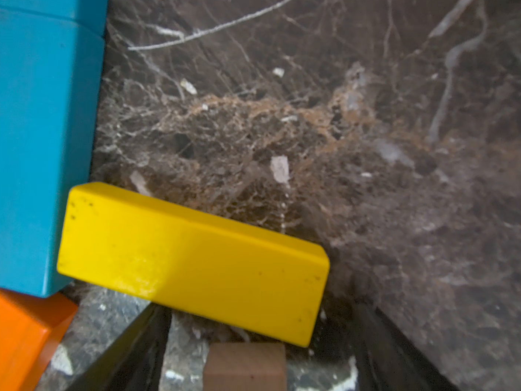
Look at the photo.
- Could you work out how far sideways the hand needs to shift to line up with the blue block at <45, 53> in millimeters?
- 70 millimeters to the left or so.
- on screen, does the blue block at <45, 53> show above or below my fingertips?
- In the 2D image, the blue block at <45, 53> is above the fingertips.
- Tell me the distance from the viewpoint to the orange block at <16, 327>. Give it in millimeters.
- It's about 90 millimeters away.
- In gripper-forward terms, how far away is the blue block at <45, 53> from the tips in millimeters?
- Roughly 24 millimeters ahead of the tips.
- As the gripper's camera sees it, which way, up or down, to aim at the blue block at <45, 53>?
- Go up.
